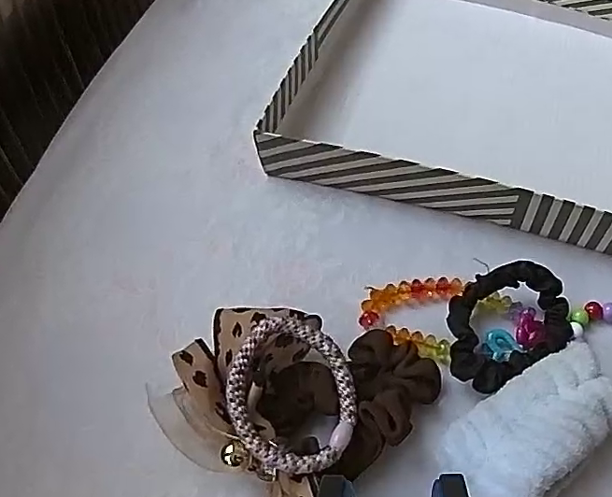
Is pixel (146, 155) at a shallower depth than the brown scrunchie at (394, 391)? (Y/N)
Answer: N
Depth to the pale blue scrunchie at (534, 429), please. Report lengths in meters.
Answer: 0.194 meters
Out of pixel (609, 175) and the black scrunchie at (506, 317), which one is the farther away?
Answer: Pixel (609, 175)
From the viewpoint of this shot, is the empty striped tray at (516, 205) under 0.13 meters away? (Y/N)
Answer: N
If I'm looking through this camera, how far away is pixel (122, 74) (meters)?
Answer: 0.418 meters
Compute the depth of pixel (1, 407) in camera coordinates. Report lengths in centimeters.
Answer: 26.1 centimeters
